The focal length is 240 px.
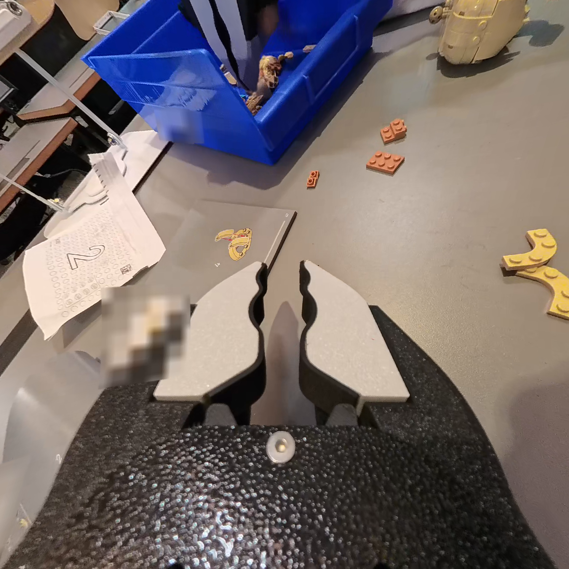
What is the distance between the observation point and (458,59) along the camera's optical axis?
0.644ft

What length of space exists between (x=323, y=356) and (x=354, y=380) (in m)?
0.01

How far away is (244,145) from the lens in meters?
0.24

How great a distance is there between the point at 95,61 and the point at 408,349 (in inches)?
16.72

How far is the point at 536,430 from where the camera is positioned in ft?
0.34

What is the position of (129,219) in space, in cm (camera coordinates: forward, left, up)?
(27.9, 18.1, 7.6)

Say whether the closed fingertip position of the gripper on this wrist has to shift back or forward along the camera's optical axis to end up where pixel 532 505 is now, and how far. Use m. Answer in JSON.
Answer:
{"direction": "back", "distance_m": 0.047}

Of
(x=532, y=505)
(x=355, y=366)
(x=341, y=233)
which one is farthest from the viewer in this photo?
(x=341, y=233)

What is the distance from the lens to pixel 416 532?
0.128 ft

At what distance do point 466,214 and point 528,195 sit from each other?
0.108ft

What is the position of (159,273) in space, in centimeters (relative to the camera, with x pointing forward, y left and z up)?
(23.5, 12.2, 1.1)

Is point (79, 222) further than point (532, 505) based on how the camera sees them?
Yes

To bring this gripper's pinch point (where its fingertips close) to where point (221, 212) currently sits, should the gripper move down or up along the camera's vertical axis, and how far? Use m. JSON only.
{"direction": "up", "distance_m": 0.061}

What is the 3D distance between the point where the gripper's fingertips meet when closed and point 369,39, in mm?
289

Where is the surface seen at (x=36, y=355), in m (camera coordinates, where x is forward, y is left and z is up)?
(0.257, 0.266, -0.077)

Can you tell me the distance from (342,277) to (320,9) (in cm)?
32.5

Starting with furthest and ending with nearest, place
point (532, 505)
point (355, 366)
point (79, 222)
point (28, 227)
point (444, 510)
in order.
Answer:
point (28, 227) → point (79, 222) → point (532, 505) → point (355, 366) → point (444, 510)

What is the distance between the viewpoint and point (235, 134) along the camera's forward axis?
22.6cm

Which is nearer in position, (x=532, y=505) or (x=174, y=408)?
(x=174, y=408)

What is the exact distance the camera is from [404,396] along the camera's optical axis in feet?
0.20

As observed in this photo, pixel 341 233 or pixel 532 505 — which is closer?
pixel 532 505

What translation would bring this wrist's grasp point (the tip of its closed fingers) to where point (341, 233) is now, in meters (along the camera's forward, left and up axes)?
(0.039, -0.045, 0.028)

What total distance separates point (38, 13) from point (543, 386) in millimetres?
594

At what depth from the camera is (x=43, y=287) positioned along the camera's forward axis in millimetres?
255

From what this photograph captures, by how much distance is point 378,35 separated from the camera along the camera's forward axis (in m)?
0.27

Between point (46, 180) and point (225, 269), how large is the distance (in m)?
1.64

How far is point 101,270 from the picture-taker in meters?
0.26
